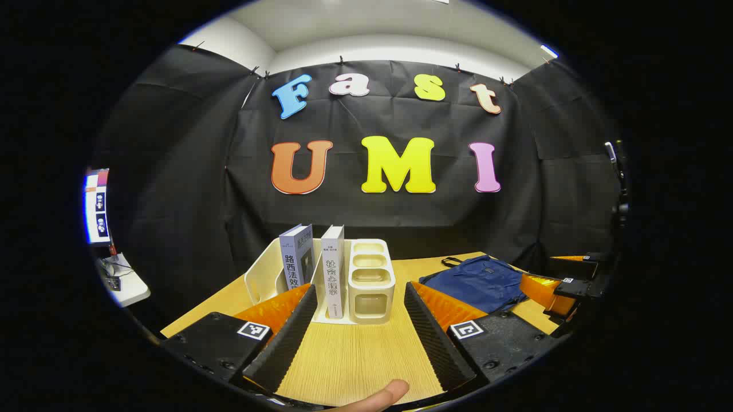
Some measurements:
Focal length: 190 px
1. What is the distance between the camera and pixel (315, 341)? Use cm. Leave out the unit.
25.9
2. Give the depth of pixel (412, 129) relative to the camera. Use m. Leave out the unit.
0.763
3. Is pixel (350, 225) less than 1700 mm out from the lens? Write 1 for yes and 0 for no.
1
